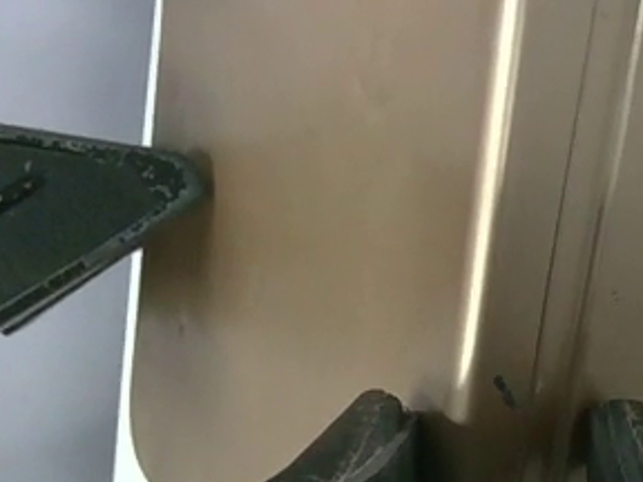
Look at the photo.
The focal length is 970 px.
I'm trying to tell which is farther from the camera, the spot at pixel (293, 324) or the spot at pixel (490, 119).
Options: the spot at pixel (490, 119) | the spot at pixel (293, 324)

the spot at pixel (293, 324)

Please report the distance between the lens and the spot at pixel (347, 47).
Options: 8 centimeters | 34 centimeters | 68 centimeters | 17 centimeters

17 centimeters

Estimate depth: the spot at pixel (387, 335).
Options: 15 centimeters | 7 centimeters | 30 centimeters

15 centimeters

Can you measure the spot at pixel (293, 324) to the spot at pixel (490, 119)?
Options: 5 centimeters | 3 centimeters | 8 centimeters

8 centimeters

How far off is the spot at pixel (445, 342) from whoever took this picture?
Options: 8 centimeters | 13 centimeters | 4 centimeters

13 centimeters

What's the camera depth reading for the spot at pixel (548, 135)?
Options: 12 centimeters | 7 centimeters | 22 centimeters

12 centimeters

Depth to the spot at pixel (376, 389), please.
Options: 30 centimeters | 7 centimeters | 15 centimeters

15 centimeters

Find the distance between the spot at pixel (376, 389) and the spot at pixel (548, 135).
Options: 5 centimeters | 3 centimeters | 2 centimeters

5 centimeters

